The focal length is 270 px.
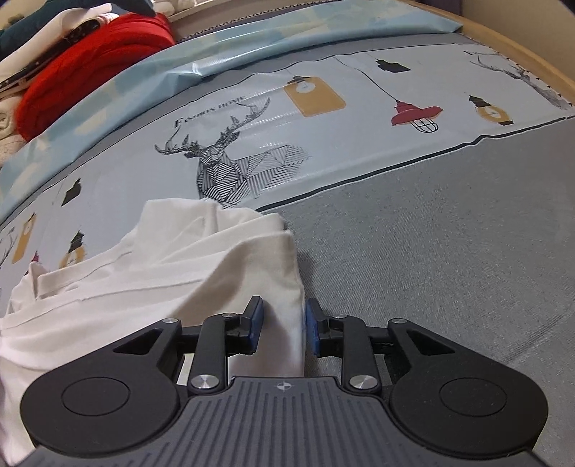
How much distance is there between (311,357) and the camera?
14.8cm

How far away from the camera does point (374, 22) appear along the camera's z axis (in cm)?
50.7

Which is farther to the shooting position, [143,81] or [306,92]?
[143,81]

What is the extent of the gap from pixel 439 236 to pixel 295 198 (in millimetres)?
131

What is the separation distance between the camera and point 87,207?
0.337 metres

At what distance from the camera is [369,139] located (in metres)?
0.270

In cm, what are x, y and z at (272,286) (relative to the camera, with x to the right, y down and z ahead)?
(-0.7, 2.6, 15.6)

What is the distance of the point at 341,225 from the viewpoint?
8.57 inches

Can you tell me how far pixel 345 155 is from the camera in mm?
263

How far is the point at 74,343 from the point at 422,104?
18.54 inches

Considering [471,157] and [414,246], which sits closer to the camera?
[414,246]

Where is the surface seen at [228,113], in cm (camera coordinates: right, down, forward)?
(-8.6, -19.3, 36.9)

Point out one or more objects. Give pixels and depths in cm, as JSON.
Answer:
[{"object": "bed", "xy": [431, 252], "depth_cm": 18.7}]

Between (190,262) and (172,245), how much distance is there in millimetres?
49

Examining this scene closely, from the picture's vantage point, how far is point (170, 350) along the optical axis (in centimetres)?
7.3

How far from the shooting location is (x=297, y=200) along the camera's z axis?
0.797 ft

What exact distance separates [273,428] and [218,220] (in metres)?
0.190
